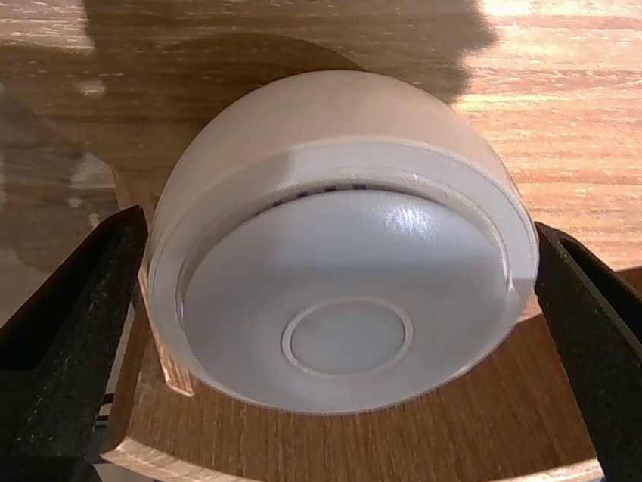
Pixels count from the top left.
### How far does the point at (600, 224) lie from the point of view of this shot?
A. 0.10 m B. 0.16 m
B.

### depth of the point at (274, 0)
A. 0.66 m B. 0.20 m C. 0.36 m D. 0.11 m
D.

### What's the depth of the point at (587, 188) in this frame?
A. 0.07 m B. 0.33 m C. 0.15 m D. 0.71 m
C.

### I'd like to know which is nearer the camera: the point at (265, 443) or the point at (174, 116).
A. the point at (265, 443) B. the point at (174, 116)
B.

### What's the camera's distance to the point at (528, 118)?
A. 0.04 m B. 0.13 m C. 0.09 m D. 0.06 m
B.

